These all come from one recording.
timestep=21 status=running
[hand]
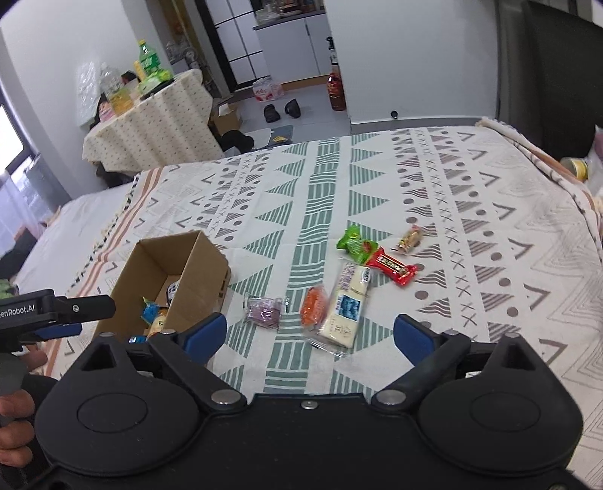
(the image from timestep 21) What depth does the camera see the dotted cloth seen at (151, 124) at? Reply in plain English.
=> It's about 83.1cm away.
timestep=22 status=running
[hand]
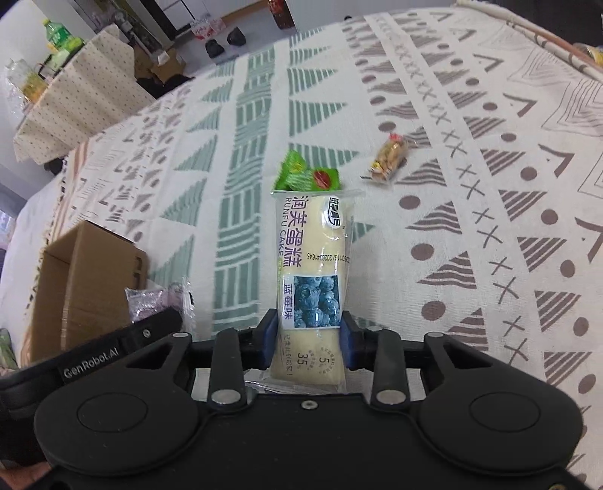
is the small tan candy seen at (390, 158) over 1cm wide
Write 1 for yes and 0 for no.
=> 1
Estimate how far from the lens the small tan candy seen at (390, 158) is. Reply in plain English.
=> Looks like 23.2cm.
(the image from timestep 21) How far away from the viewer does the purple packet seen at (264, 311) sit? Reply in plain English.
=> Estimated at 35.8cm.
